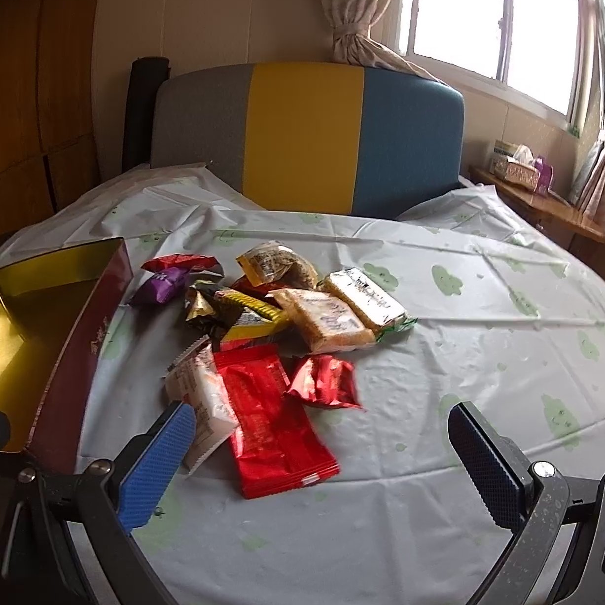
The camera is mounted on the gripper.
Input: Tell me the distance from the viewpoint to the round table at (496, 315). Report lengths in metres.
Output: About 0.329 m from the camera.
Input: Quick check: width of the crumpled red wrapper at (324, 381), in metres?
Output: About 0.043 m, judging by the image.
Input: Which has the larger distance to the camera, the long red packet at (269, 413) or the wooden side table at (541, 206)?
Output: The wooden side table is further away.
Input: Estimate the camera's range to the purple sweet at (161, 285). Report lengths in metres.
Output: Close to 0.266 m.
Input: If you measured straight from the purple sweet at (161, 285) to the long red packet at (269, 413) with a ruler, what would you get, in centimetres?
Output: ~17.1 cm
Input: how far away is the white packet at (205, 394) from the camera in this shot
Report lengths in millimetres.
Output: Its depth is about 179 mm.
